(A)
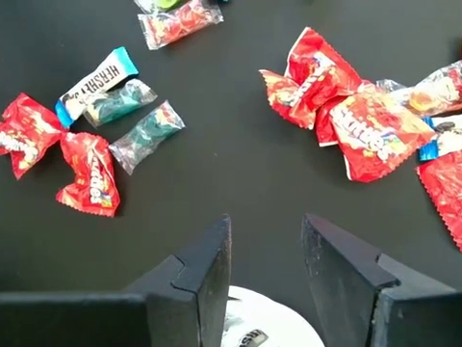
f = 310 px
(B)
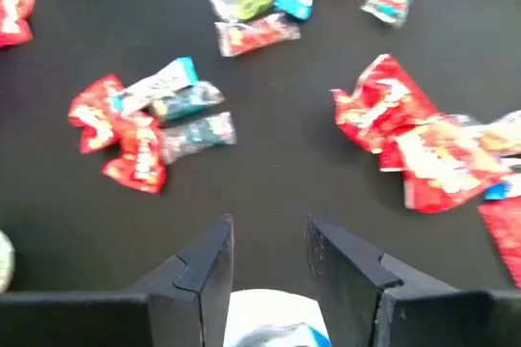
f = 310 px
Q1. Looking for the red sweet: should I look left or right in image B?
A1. Right

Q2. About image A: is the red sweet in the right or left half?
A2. Left

